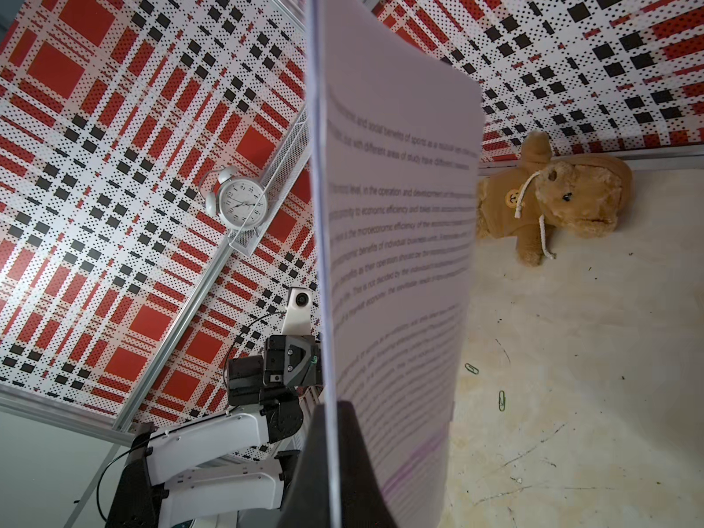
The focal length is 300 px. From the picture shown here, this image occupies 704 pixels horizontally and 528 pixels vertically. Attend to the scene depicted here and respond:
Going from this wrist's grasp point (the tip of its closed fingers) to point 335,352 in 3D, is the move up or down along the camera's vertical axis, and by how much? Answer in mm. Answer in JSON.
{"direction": "up", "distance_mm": 28}

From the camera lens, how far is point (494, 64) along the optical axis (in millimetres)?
535

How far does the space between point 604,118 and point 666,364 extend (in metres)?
0.38

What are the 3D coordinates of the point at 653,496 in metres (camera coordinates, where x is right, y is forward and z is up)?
(0.301, 0.324, -0.219)

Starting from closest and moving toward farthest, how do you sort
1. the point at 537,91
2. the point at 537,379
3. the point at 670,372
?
the point at 670,372 < the point at 537,379 < the point at 537,91

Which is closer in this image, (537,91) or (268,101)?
(537,91)

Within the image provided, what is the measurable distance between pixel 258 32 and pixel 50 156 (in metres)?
0.50

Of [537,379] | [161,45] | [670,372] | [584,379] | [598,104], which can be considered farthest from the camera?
[161,45]

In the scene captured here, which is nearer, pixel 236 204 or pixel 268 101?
pixel 236 204

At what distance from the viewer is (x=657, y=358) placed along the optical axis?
372 mm

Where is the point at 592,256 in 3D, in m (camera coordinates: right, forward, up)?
(0.365, 0.481, 0.011)

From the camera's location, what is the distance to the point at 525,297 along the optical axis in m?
0.53

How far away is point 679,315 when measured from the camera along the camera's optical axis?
37.6 centimetres

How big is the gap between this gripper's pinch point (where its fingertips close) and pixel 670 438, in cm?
42.9

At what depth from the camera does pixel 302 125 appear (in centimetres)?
62.9

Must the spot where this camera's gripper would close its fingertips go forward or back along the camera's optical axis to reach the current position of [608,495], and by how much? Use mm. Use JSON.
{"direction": "forward", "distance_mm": 251}

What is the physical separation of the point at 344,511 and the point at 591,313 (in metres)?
0.51

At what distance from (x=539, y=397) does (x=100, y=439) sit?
0.98 m

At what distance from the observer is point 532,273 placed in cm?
53.8

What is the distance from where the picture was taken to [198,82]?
0.62 metres

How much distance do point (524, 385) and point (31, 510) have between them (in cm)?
118.6

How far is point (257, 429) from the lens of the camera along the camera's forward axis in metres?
0.48

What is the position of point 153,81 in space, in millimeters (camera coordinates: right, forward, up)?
(-423, 592, 361)

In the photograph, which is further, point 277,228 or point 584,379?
point 277,228

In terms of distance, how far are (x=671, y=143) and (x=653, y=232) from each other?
0.568 feet

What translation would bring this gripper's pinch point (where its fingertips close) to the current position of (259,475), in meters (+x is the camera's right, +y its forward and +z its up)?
(-0.157, 0.414, -0.295)

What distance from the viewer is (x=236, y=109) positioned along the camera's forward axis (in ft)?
2.18
